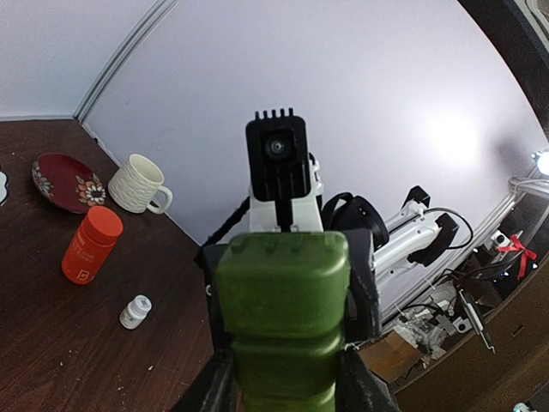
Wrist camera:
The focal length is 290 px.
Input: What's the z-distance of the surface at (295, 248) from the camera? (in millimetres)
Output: 85 millimetres
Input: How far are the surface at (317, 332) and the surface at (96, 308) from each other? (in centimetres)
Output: 37.0 centimetres
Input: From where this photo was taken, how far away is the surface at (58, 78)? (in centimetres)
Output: 46.7 centimetres
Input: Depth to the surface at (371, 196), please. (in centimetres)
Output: 68.2 centimetres
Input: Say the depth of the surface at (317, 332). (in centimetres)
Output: 7.9 centimetres
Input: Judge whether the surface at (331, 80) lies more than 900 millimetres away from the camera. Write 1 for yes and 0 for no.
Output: 0
